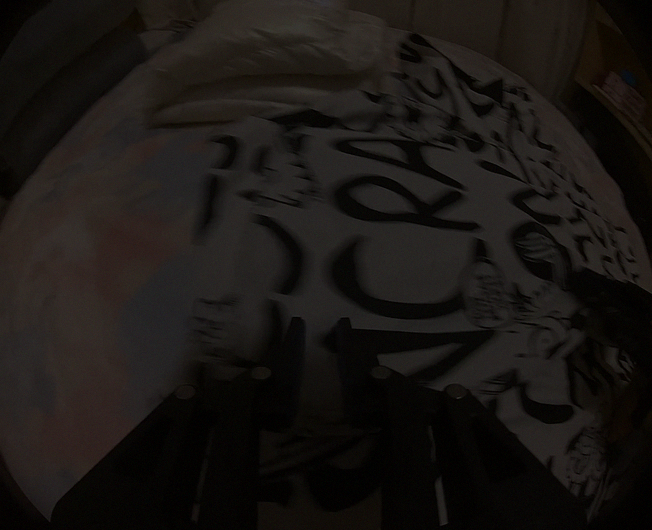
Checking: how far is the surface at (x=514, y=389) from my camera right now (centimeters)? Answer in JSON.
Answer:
{"answer_cm": 9}
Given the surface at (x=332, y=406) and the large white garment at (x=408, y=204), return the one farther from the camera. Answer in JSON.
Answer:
{"answer": "large white garment at (x=408, y=204)"}
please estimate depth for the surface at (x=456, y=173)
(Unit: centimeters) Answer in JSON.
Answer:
{"answer_cm": 19}
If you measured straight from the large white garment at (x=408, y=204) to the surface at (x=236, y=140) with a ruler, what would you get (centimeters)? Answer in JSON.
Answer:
{"answer_cm": 16}
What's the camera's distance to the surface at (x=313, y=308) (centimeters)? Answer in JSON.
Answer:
{"answer_cm": 13}
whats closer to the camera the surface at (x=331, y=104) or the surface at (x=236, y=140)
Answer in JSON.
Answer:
{"answer": "surface at (x=236, y=140)"}
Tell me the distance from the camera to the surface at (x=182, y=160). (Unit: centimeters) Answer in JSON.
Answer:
{"answer_cm": 21}
